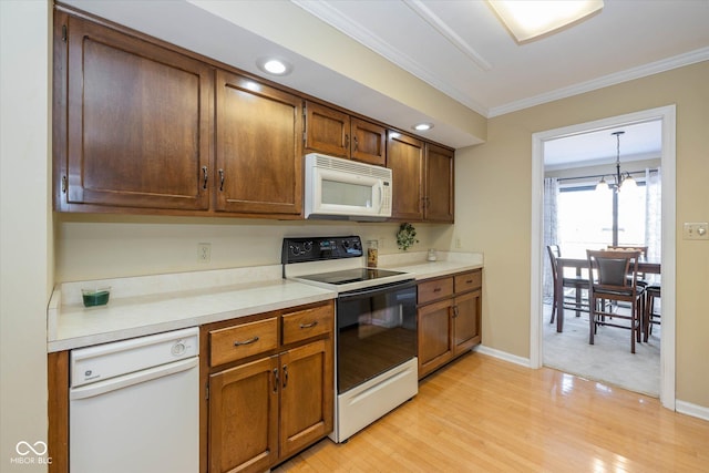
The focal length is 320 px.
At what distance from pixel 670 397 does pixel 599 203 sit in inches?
159

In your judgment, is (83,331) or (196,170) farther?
(196,170)

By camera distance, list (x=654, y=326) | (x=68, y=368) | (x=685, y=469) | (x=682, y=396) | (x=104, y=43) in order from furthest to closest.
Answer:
(x=654, y=326) > (x=682, y=396) > (x=685, y=469) > (x=104, y=43) > (x=68, y=368)

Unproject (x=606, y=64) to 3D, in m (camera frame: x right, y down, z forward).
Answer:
(1.81, -1.23, 2.31)

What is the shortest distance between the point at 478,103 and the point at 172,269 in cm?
283

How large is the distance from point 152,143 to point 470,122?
8.32ft

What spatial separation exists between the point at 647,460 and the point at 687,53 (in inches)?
101

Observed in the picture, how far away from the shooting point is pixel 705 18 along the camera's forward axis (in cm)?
181

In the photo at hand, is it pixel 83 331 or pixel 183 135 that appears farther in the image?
pixel 183 135

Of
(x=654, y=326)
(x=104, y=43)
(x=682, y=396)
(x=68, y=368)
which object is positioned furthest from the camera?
(x=654, y=326)

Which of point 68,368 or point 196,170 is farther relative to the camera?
point 196,170

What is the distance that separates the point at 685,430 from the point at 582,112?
91.7 inches

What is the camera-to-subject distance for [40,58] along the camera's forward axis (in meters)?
1.03

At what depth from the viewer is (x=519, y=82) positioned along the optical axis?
258 centimetres

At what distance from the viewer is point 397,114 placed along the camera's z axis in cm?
238

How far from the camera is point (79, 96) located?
1285 millimetres

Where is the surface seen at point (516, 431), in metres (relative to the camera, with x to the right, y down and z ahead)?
(1.00, 1.20, 1.99)

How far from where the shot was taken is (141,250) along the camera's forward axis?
1695mm

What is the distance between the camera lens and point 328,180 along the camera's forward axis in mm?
2088

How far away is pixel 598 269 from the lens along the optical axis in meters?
3.64

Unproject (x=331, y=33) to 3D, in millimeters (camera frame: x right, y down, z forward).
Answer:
(-122, -1093, 1733)

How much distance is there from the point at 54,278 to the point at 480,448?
7.59ft

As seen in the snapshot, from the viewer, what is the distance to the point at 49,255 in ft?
3.62
